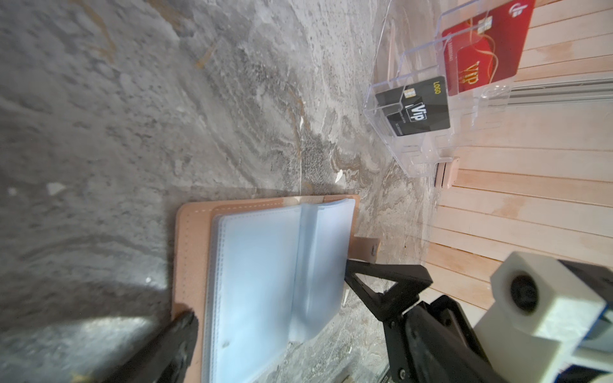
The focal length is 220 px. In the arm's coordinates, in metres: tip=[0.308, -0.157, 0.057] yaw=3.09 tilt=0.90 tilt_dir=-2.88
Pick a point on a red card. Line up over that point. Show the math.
Red card: pixel (482, 51)
Where the gripper would land: (254, 286)
Error right in the image ~ 0.192 m
Error up in the image ~ 0.140 m
Image right, in the arm's axes = (cos(yaw), sin(yaw)) = (cos(3.09), sin(3.09)) = (-0.999, 0.052)
Image up, in the arm's axes = (-sin(yaw), cos(yaw)) = (-0.052, -0.999)
Move = error right * image right + error up * image up = 0.192 * (-0.999, 0.052) + 0.140 * (-0.052, -0.999) = (-0.199, -0.130) m
Target = tip + move = (0.308, -0.157) + (-0.199, -0.130) = (0.109, -0.287) m
Length of the move = sqrt((-0.199)**2 + (-0.130)**2) = 0.238 m
Lined up before moving (within 0.02 m)? 0.238 >= 0.02, so no
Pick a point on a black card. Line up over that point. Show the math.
Black card: pixel (416, 109)
Where the gripper would land: (254, 286)
Error right in the image ~ 0.177 m
Error up in the image ~ 0.099 m
Image right, in the arm's axes = (cos(yaw), sin(yaw)) = (cos(3.09), sin(3.09)) = (-0.999, 0.052)
Image up, in the arm's axes = (-sin(yaw), cos(yaw)) = (-0.052, -0.999)
Move = error right * image right + error up * image up = 0.177 * (-0.999, 0.052) + 0.099 * (-0.052, -0.999) = (-0.182, -0.090) m
Target = tip + move = (0.308, -0.157) + (-0.182, -0.090) = (0.126, -0.247) m
Length of the move = sqrt((-0.182)**2 + (-0.090)**2) = 0.203 m
Lined up before moving (within 0.02 m)? 0.203 >= 0.02, so no
